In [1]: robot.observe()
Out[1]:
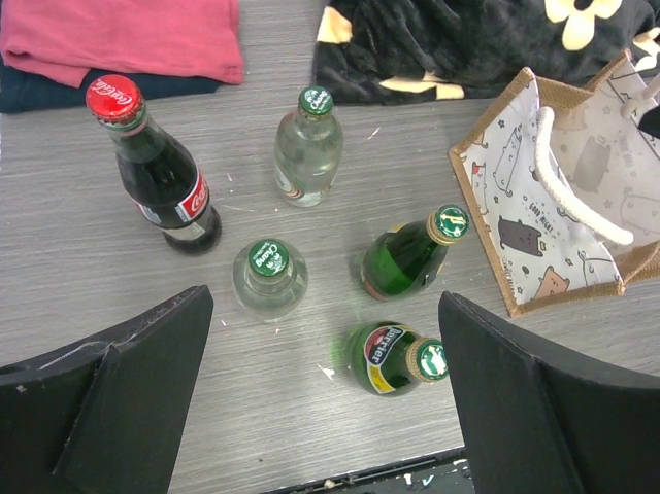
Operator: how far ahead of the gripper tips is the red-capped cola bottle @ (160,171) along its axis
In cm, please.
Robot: 12.9
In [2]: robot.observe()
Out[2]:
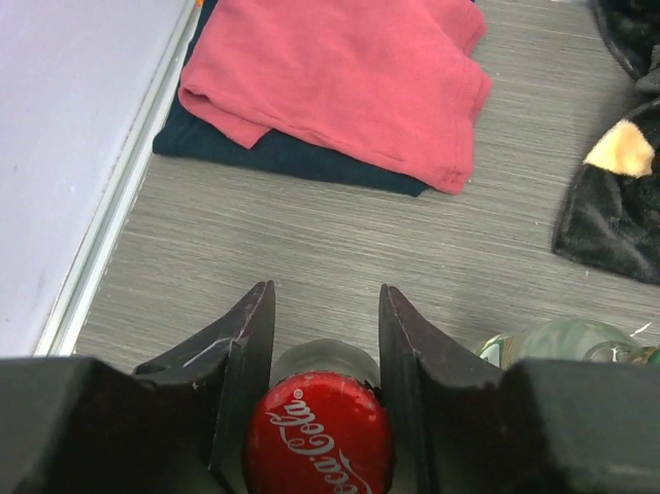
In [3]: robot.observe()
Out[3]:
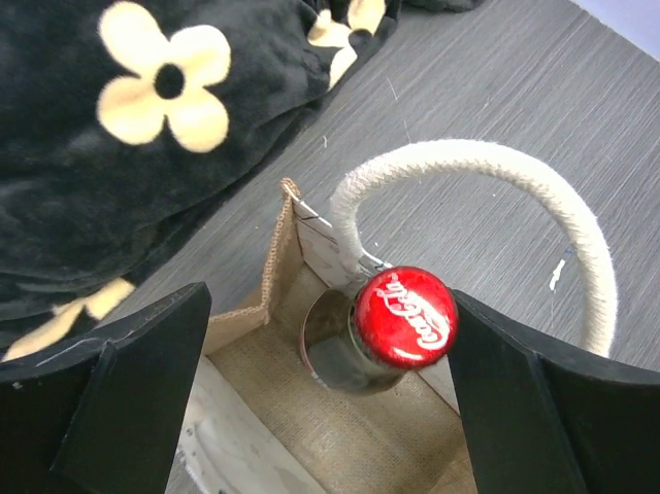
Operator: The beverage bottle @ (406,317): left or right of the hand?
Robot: right
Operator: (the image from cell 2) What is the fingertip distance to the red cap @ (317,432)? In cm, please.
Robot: 7.6
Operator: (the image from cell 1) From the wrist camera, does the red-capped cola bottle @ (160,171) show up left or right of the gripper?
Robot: left
